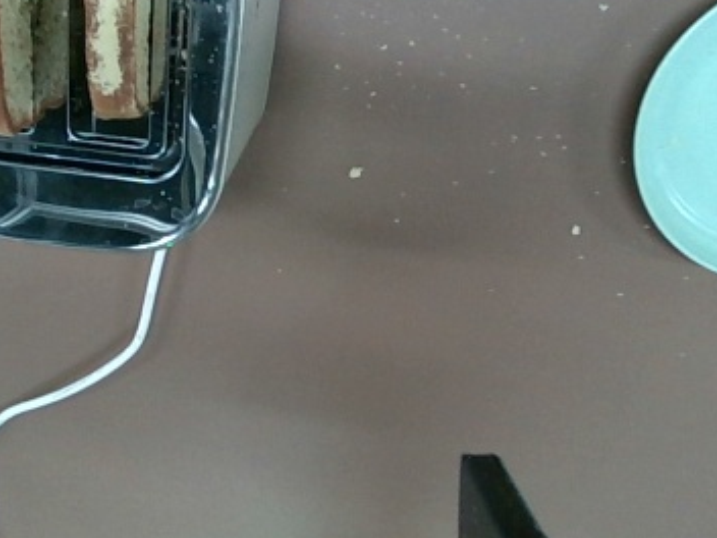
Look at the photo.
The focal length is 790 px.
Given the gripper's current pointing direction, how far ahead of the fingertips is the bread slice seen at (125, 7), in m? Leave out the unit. 0.121
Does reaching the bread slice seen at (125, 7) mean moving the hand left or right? left
